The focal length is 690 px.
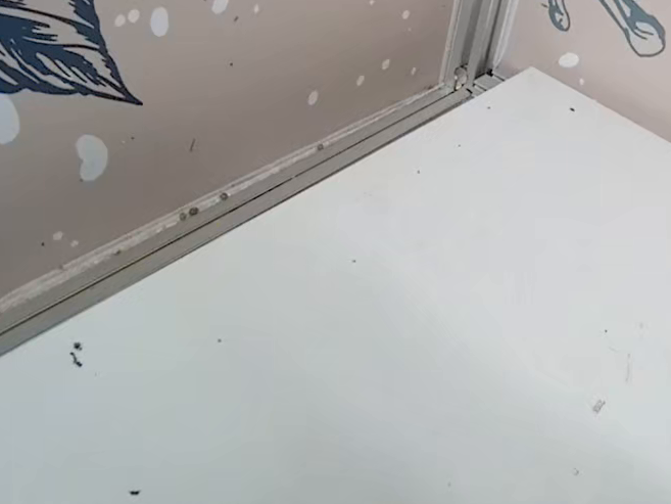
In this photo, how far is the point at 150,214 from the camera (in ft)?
1.509

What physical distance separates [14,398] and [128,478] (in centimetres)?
5.9

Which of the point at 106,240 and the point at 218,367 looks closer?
the point at 218,367

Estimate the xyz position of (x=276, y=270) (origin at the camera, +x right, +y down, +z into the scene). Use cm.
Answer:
(-2.6, 0.7, 37.5)

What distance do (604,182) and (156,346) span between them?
30.1cm

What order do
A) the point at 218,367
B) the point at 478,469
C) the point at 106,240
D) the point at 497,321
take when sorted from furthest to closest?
the point at 106,240 → the point at 497,321 → the point at 218,367 → the point at 478,469

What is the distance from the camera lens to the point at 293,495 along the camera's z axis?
0.959ft

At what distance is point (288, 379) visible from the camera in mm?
330

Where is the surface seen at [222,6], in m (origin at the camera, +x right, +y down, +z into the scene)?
(-0.063, -0.134, 0.412)

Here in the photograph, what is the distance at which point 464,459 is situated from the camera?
0.305m

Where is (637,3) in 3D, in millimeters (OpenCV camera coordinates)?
(244, -188, 504)

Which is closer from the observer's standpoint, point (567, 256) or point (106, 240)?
point (567, 256)

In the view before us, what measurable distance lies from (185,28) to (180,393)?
19.1cm

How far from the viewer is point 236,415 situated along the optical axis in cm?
31.5

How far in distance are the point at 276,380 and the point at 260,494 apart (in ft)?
0.162

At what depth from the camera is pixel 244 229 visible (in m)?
0.395

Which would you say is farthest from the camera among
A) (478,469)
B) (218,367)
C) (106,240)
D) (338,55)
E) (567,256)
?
(338,55)

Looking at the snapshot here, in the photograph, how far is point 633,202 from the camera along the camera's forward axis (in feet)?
1.466

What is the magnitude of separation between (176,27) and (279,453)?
0.734 ft

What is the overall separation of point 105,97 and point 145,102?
0.023m

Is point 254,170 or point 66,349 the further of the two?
point 254,170

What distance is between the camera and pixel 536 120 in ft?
1.673

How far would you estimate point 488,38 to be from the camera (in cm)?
59.5
